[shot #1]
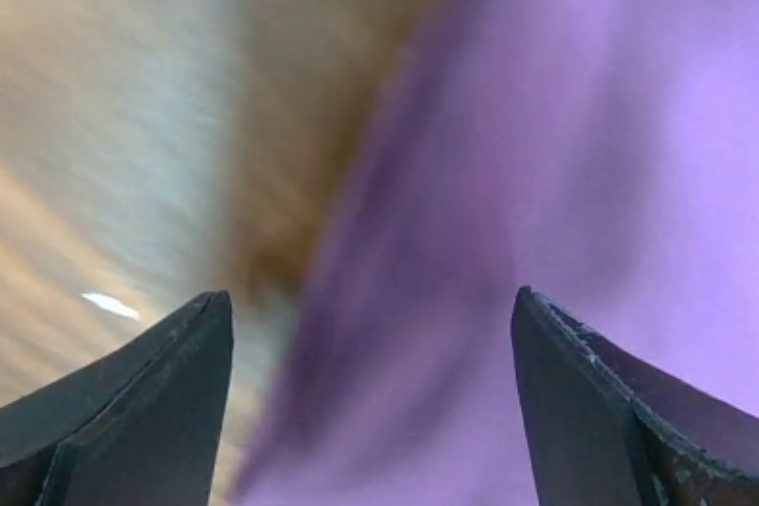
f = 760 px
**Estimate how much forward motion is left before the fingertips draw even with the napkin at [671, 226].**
1.7 cm forward.

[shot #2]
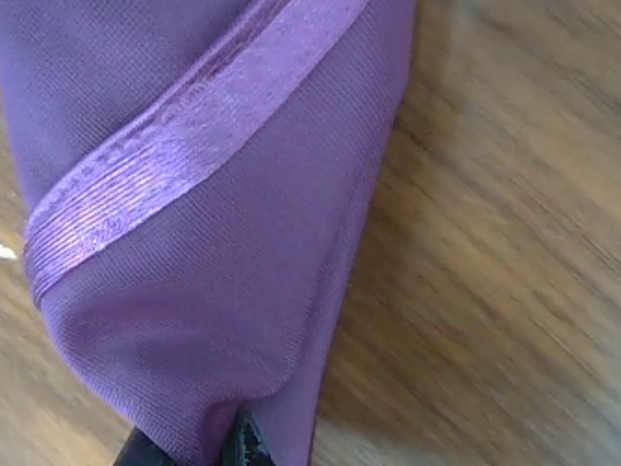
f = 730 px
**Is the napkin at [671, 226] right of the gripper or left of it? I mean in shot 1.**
right

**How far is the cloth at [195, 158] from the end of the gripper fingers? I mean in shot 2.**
About 6.5 cm from the cloth at [195, 158].

